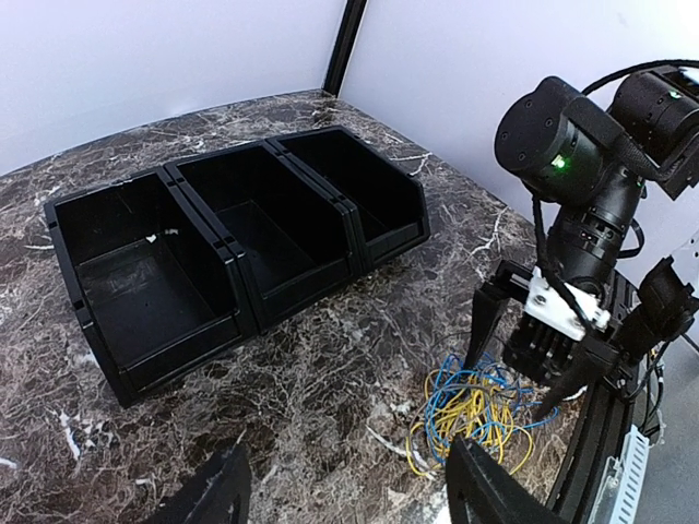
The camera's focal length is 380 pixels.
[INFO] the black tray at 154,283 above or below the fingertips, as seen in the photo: above
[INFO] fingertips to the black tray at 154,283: 11 in
